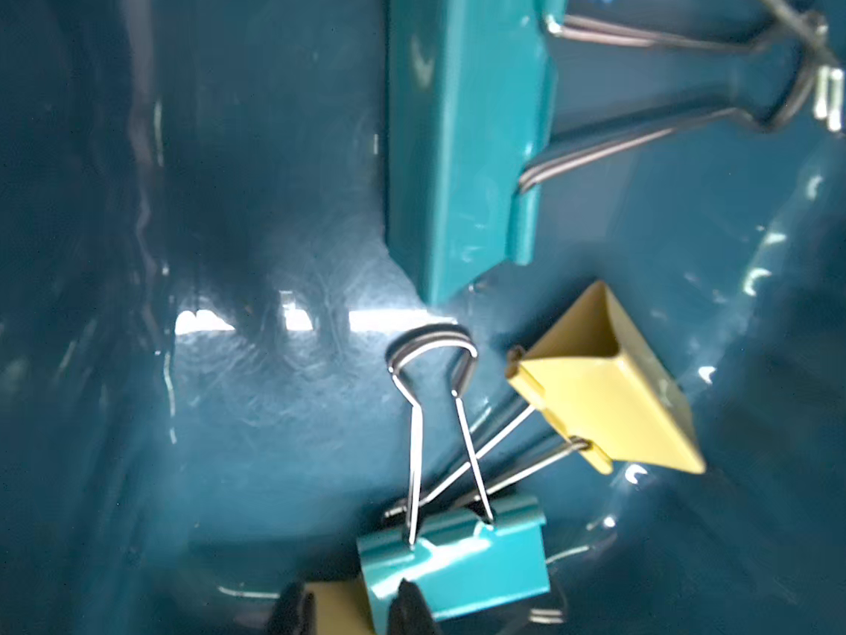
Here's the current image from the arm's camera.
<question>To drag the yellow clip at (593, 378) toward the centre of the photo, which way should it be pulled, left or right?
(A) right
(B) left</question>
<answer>B</answer>
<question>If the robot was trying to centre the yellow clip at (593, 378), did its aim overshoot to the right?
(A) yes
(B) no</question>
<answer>B</answer>
